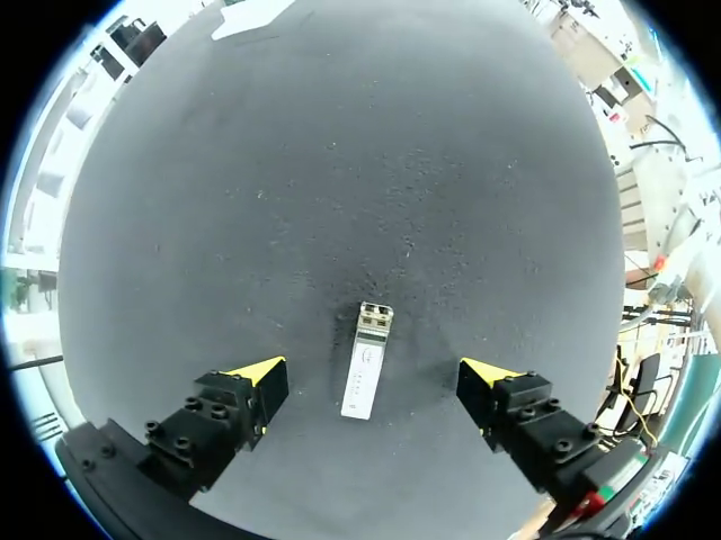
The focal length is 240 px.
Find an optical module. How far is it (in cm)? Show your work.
Location: (367, 360)
Endpoints: (350, 358), (382, 365)
Size in the image = √((382 - 350)² + (365 - 358)²) = 33 px
Physical size ≈ 1.4 cm
Depth = focal length × physical size / size in the image = 240 × 1.4 / 33 = 10.2 cm
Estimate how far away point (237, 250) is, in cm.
10.5
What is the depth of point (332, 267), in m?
0.107
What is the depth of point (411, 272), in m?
0.108
